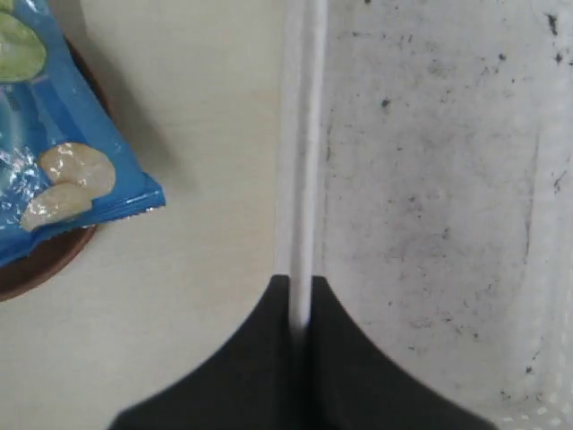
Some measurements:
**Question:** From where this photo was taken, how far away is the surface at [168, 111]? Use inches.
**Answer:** 8.7 in, roughly.

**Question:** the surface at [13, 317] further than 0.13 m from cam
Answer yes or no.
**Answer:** Yes.

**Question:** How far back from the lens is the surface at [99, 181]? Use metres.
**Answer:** Maybe 0.178 m.

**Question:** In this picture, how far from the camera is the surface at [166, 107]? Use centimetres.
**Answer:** It's about 22.0 cm away.

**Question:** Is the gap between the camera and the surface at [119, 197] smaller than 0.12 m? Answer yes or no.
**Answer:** No.

